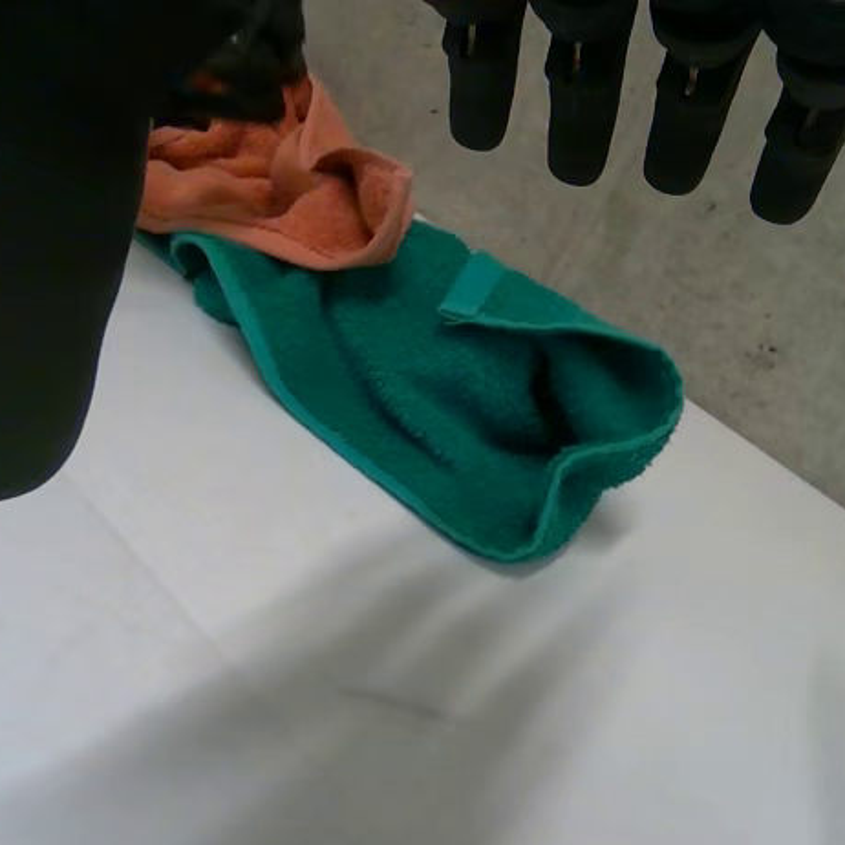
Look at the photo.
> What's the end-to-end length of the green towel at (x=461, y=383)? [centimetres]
It's about 25.7 centimeters long.
